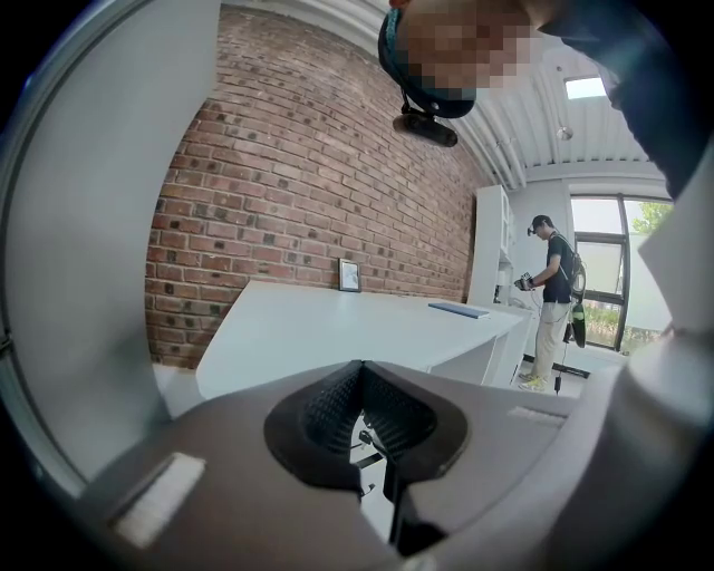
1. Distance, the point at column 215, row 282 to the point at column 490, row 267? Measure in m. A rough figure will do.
1.90 m.
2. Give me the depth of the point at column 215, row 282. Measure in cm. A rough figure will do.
50 cm.
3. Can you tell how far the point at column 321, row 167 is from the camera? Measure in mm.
660 mm.
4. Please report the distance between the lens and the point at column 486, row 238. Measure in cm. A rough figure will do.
136 cm.
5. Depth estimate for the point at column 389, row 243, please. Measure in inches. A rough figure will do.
36 in.
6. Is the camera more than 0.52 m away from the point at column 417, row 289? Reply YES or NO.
YES.
